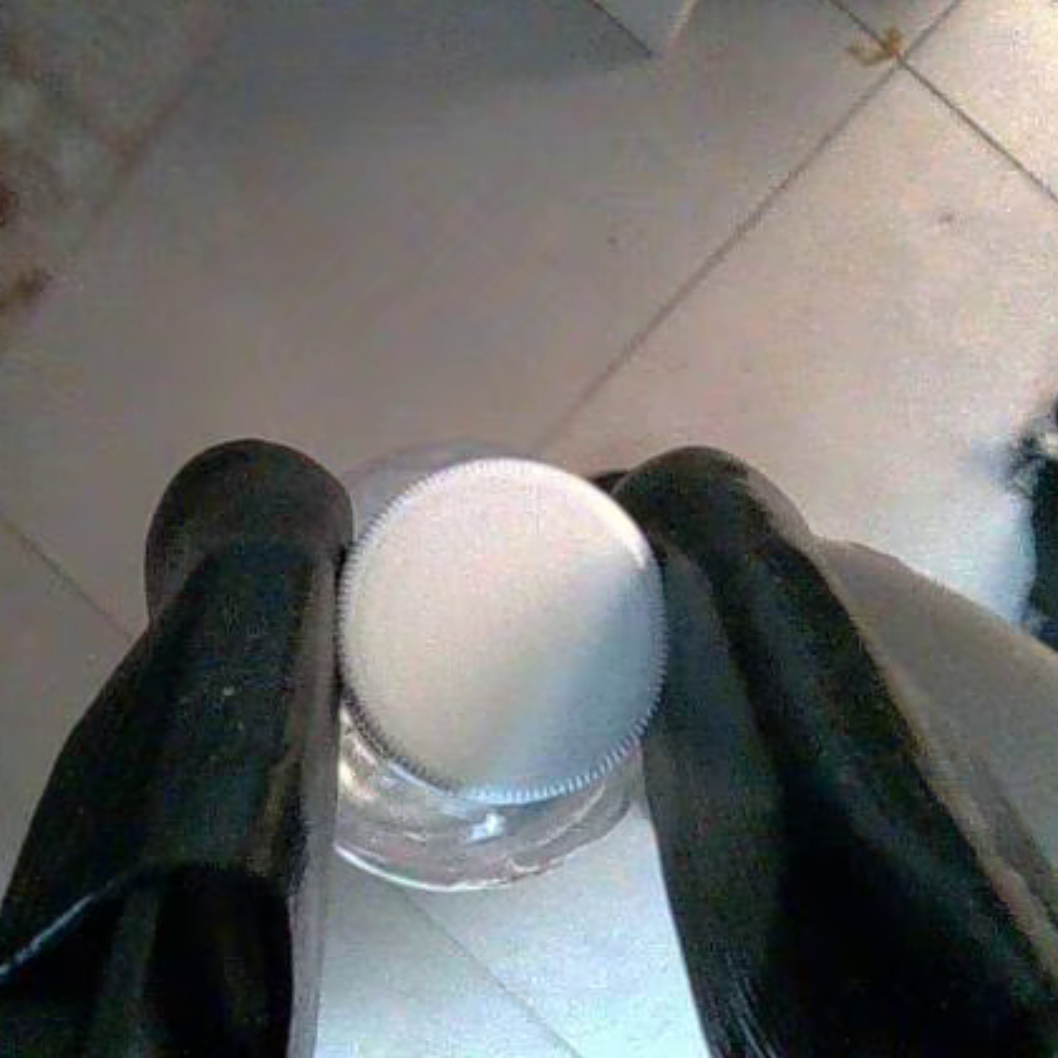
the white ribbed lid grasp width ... 26 mm
